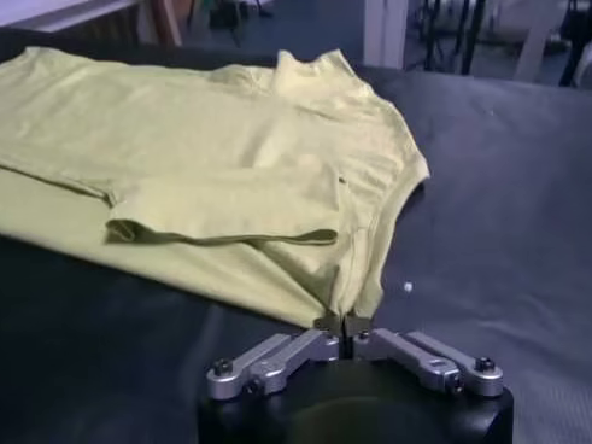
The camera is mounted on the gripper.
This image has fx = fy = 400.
depth difference (the fabric @ (175, 146) farther than the point at (101, 218)) ... 3.1 inches.
nearer item, the point at (562, 180) vs the point at (13, 281) ... The point at (13, 281).
distance from camera to the point at (400, 145) ... 14.5 inches.
range to the point at (0, 42) ... 25.5 inches.
the point at (543, 212) compared to the point at (280, 145), nearer ... The point at (543, 212).
